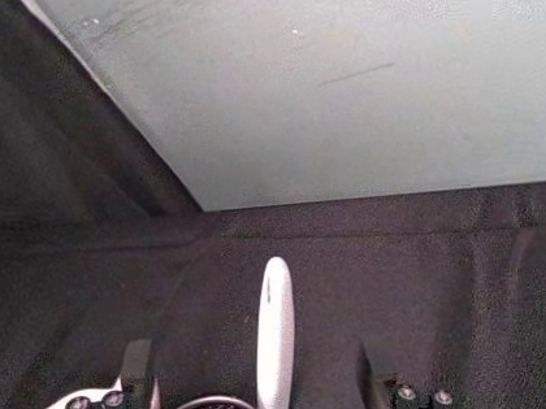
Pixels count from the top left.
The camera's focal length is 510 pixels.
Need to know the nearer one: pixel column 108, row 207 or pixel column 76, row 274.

Pixel column 76, row 274.

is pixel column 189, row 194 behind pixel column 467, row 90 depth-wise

Yes.

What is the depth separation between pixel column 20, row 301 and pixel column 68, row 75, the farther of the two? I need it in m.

Around 0.219m.

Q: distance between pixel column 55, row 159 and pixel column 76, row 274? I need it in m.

Around 0.381m.

